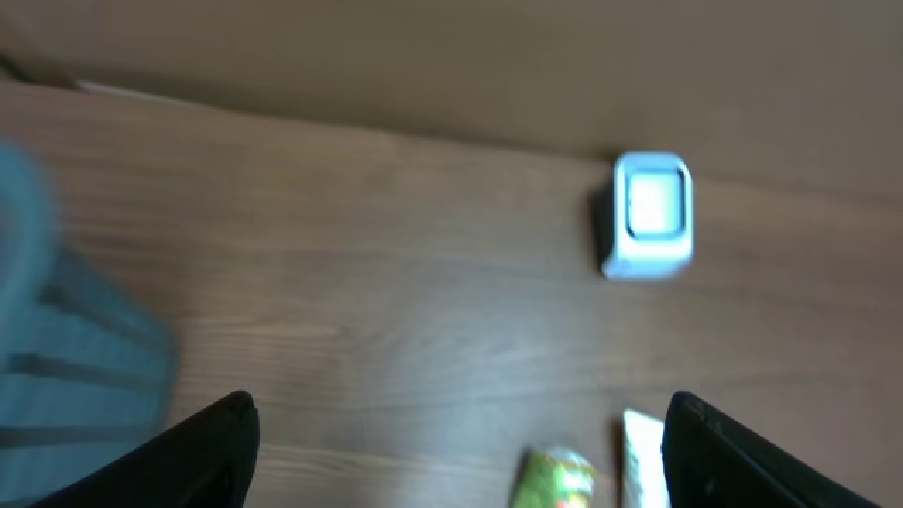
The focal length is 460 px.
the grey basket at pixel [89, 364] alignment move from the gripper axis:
Left 0.232 metres, then down 0.118 metres.
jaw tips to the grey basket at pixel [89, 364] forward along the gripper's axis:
0.157 metres.
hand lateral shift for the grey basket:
Left 0.232 metres.
